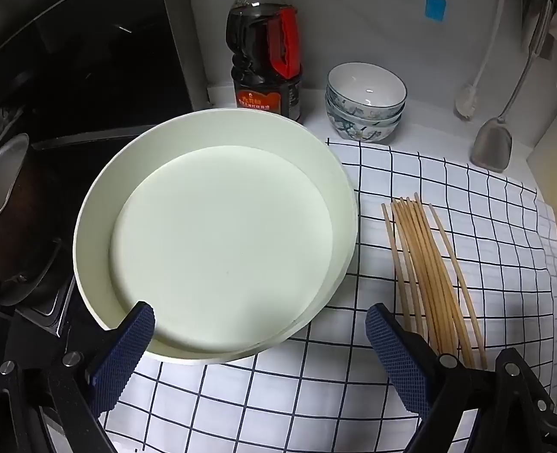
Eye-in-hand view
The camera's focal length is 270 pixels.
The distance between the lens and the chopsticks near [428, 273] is 277 mm.
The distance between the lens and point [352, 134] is 353 mm.
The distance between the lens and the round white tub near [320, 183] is 300 mm.
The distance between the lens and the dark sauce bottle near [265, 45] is 268 mm.
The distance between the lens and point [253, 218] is 291 mm.
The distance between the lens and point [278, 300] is 245 mm.
